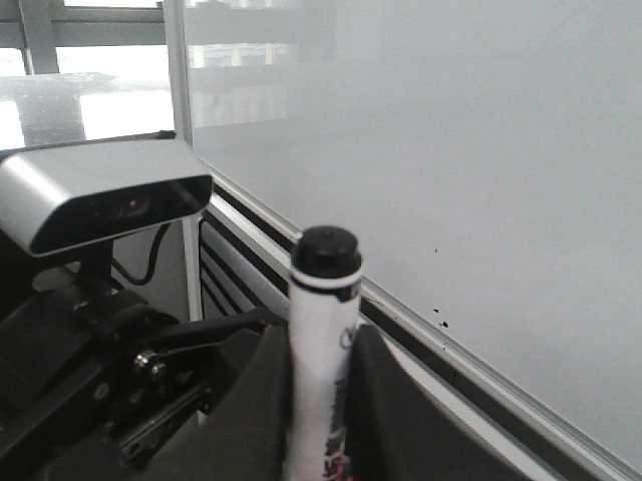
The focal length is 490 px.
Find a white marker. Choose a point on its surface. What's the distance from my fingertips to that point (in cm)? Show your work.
Where the fingertips would meet: at (327, 363), depth ≈ 11.7 cm
White marker: at (326, 258), depth ≈ 9.2 cm
Forward = object depth - fingertip depth = 9.2 - 11.7 = -2.5 cm
Right of the fingertips ≈ 0.0 cm
Down from the fingertips ≈ -2.7 cm
Total distance = sqrt(forward^2 + right^2 + down^2) = sqrt((-2.5)^2 + 0.0^2 + (-2.7)^2) = 3.7 cm
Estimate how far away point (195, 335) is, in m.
0.187
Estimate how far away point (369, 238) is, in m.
0.412
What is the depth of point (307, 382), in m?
0.105
